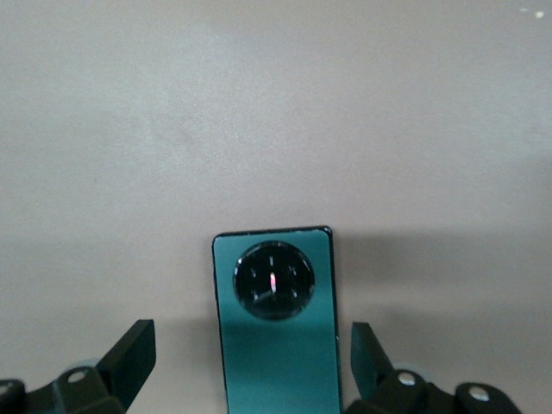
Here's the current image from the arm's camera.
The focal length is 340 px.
Lining the jaws up with the dark green phone at pixel <276, 344> requires a translation of 10 millimeters right and 26 millimeters down.
